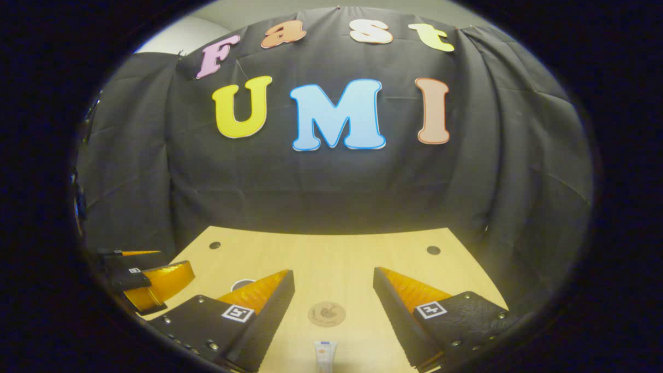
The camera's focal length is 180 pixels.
### Of the point at (327, 313) and pixel (348, 162), which sits deeper in the scene?
pixel (348, 162)

### am i right that pixel (267, 253) is further from camera than pixel (402, 184)
Answer yes or no.
No.

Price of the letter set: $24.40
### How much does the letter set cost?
The letter set costs $24.40.

### depth of pixel (310, 278)
(Unit: centimetres) Just the number.
40.8

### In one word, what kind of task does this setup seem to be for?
Grasping

### Work out how far pixel (280, 222) is from the camera's viewpoint. (Unit: centimetres) Just the number.
75.3

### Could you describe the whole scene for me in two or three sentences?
A fisheye view shows a light wooden table in front of a black cloth backdrop, with colourful letters spelling "Fast UMI" on the cloth. Two black and orange gripper fingers with square markers reach in from the bottom. A round brown disc and a small pale tube are on the table, and another black and orange device is at the left.

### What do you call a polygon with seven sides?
A heptagon

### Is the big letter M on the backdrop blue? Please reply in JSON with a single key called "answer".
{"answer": "yes"}

